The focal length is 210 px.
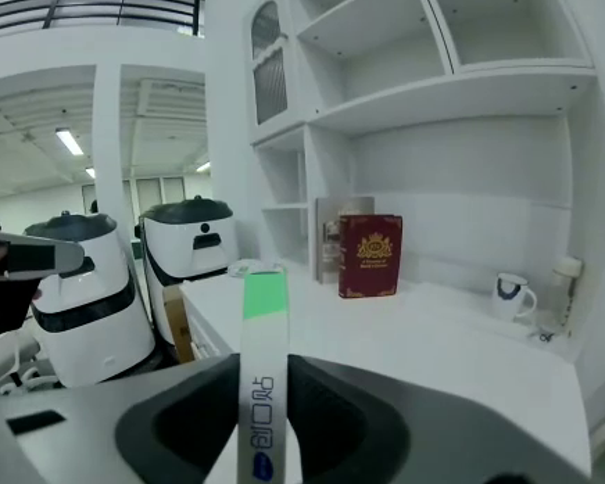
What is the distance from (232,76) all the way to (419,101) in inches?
58.87

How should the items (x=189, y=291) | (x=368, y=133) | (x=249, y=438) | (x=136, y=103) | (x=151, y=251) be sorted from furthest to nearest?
(x=136, y=103) → (x=151, y=251) → (x=368, y=133) → (x=189, y=291) → (x=249, y=438)

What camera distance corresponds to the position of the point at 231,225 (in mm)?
1247

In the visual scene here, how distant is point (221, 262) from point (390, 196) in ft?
3.156

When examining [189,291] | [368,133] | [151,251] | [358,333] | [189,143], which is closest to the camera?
[358,333]

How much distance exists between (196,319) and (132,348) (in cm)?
75.1

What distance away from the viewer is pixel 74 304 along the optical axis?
596 mm

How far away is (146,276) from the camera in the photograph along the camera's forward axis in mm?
1101

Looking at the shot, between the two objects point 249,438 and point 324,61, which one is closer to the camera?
point 249,438

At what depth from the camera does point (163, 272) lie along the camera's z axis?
3.224ft

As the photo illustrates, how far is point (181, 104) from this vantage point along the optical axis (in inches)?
95.76

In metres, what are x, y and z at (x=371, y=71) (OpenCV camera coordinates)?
(0.269, -0.610, 0.647)

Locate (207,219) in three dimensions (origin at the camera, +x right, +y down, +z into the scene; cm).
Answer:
(-53.1, -13.0, 110.1)

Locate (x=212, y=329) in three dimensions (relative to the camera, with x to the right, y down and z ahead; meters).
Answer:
(-0.199, 0.201, 0.426)

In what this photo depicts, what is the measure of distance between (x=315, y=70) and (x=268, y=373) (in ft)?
2.737

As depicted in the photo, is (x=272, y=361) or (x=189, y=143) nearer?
(x=272, y=361)

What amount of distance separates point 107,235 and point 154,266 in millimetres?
322

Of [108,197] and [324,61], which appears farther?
[108,197]

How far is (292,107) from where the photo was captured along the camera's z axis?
0.613m

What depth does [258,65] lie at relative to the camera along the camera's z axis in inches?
26.71

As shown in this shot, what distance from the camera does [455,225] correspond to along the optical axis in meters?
0.585

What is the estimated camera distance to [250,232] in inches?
58.35

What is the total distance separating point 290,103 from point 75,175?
18.550 ft
